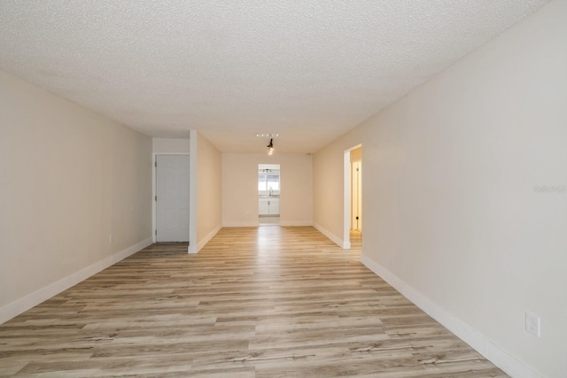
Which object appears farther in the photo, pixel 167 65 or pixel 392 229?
pixel 392 229

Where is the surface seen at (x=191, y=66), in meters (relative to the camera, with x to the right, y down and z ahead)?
(-0.84, -1.12, 2.35)

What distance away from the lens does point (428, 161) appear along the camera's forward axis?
8.78 ft

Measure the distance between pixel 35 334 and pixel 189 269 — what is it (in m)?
1.95

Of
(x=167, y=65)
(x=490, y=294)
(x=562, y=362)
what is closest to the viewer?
(x=562, y=362)

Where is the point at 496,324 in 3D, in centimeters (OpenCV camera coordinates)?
(157, 100, 189)

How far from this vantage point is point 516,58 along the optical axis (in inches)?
69.1

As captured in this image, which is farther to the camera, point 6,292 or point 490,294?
point 6,292

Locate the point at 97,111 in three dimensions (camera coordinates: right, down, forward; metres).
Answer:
(-2.72, -1.14, 3.76)

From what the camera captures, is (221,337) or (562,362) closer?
(562,362)

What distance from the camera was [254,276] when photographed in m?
3.78

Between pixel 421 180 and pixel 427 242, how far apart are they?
66 cm

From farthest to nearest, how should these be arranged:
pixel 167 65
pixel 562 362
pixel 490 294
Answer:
pixel 167 65
pixel 490 294
pixel 562 362

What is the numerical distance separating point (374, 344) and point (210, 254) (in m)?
3.60

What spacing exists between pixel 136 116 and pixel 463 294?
4.71 metres

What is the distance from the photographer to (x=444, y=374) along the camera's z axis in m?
1.79

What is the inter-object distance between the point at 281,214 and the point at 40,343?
22.3 ft

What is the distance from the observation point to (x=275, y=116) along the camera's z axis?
12.9 ft

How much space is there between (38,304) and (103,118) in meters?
2.68

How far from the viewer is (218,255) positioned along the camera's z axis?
4.95 meters

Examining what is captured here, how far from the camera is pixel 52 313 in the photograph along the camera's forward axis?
263cm

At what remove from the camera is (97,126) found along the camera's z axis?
3.89 meters

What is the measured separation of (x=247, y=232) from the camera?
292 inches
